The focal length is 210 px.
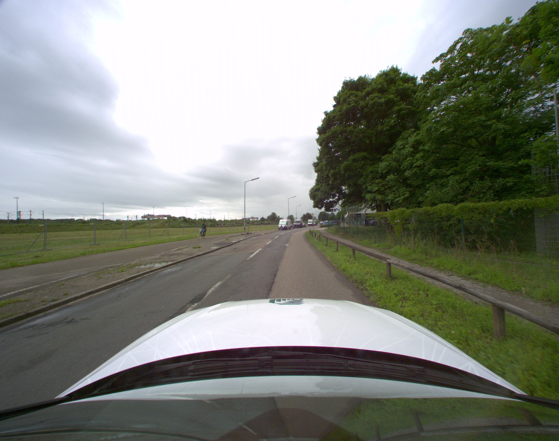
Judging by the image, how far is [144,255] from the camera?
11.6 m

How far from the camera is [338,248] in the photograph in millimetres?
10631

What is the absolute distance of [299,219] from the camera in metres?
66.4

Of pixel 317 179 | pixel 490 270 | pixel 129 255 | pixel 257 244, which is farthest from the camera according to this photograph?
pixel 317 179

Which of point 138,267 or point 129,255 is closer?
point 138,267

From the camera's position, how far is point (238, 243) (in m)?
19.2

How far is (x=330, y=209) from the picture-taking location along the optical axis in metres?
25.5

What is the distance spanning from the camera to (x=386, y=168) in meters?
13.1

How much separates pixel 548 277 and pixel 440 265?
1943mm

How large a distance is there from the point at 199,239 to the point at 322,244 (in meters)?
15.4

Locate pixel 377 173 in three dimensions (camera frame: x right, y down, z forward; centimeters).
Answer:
(690, -333, 1533)

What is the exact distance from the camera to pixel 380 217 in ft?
37.2

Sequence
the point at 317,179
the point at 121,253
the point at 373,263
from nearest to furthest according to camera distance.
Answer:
the point at 373,263
the point at 121,253
the point at 317,179

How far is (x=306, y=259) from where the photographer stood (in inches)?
330

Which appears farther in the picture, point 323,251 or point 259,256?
point 323,251

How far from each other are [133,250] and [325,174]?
16331 millimetres

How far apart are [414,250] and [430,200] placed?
323 cm

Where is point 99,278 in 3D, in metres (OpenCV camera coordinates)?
(-5.76, 1.84, 6.55)

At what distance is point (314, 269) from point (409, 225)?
4747mm

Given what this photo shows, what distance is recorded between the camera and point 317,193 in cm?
2350

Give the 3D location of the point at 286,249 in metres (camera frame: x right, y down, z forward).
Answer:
(0.18, 1.67, 11.70)

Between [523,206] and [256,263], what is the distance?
7.17 m

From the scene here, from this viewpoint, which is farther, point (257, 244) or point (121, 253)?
point (257, 244)
